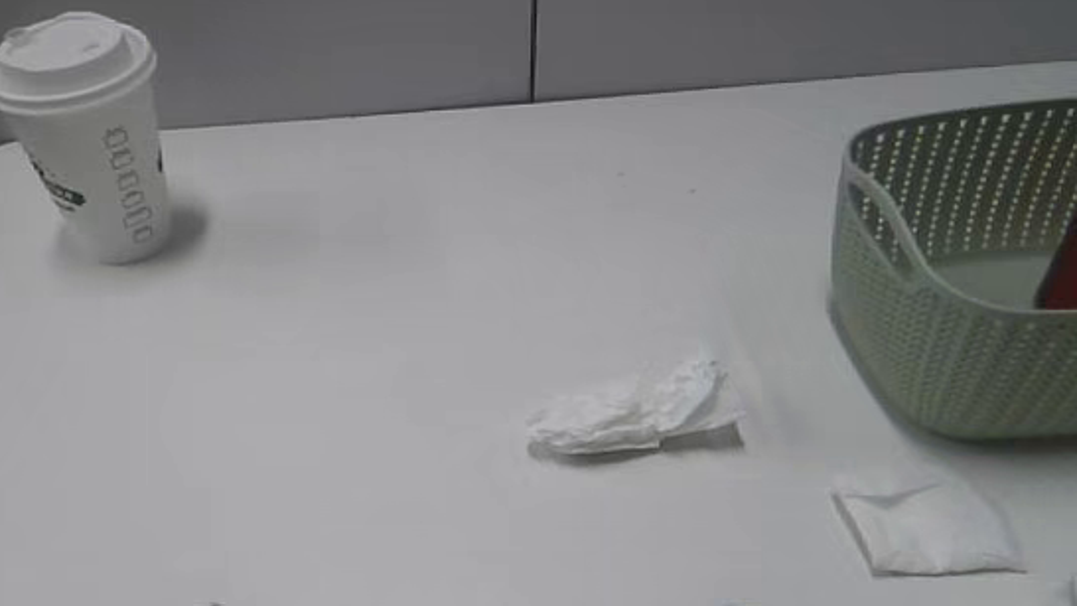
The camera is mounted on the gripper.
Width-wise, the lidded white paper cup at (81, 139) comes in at 7.4 cm.
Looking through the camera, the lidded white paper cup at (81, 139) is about 51.0 cm away.
